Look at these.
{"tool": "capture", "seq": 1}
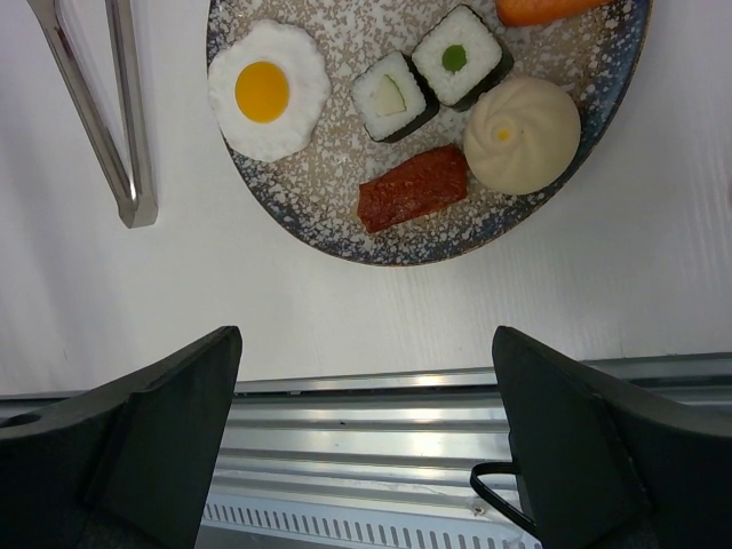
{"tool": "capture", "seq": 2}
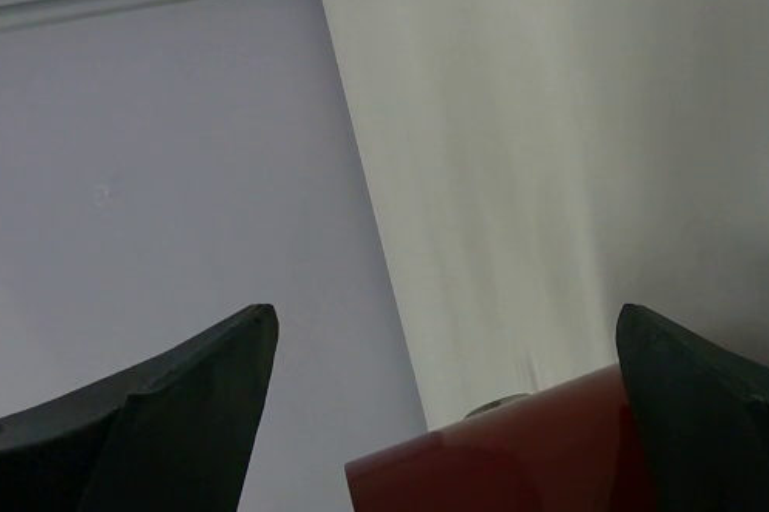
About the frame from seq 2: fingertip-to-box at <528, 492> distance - 47 millimeters.
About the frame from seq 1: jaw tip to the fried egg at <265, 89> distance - 224 millimeters.
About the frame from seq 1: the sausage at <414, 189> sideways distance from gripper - 29 millimeters to the right.
